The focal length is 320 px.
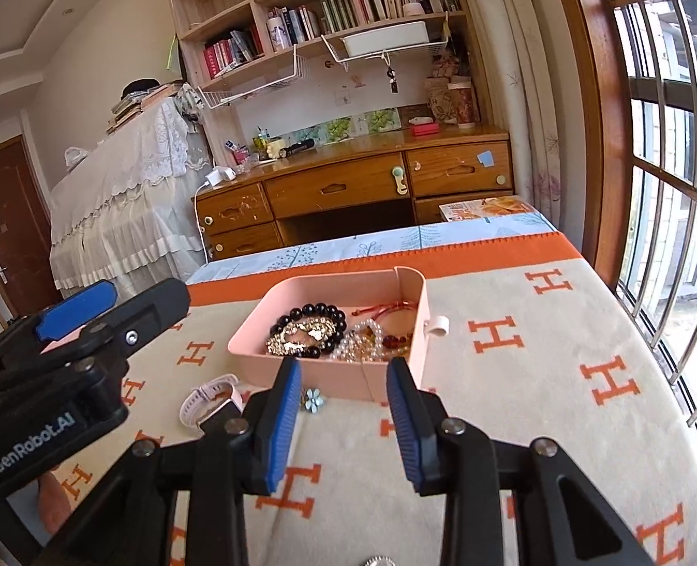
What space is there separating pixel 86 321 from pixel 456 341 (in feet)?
0.97

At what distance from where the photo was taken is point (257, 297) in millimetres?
449

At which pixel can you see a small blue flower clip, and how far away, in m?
[311, 399], 0.254 m

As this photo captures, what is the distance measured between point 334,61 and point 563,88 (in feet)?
3.39

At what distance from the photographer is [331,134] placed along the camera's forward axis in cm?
141.9

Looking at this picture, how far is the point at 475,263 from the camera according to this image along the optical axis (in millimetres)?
379

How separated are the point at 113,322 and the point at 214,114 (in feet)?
4.91

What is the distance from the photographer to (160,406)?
0.29 metres

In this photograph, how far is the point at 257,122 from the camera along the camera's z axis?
1423 millimetres

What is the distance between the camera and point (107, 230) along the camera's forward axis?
1221mm

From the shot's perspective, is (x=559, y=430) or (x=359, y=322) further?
(x=359, y=322)

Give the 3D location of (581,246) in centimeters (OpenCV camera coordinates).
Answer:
(68.1, -10.5, 73.5)

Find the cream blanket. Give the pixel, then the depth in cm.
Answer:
(523, 393), 21.1 cm

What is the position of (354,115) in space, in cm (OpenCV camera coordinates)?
(3.0, -79.5, 135.3)

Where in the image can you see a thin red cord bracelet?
(387, 309)

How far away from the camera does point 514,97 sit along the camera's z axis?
717mm

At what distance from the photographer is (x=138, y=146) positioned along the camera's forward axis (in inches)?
45.04

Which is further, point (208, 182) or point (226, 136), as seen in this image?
point (226, 136)

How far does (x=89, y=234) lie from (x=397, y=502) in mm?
1879

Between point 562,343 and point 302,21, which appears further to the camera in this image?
point 302,21
